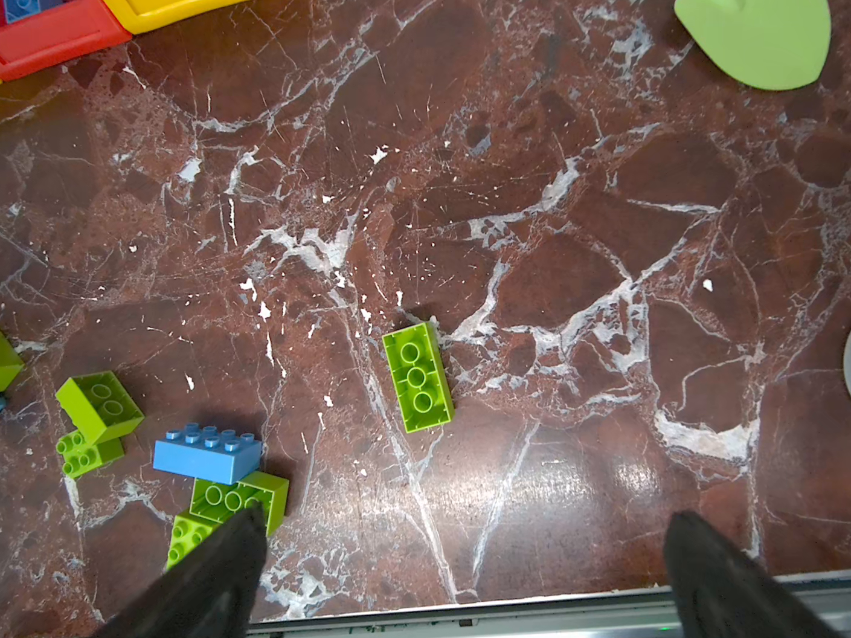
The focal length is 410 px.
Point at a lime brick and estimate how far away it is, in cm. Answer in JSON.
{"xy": [105, 415], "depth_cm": 30.9}
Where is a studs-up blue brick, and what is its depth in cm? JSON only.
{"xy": [198, 452], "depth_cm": 28.9}
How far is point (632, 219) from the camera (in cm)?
27.5
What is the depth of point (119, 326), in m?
0.337
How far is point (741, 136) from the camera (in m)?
0.265
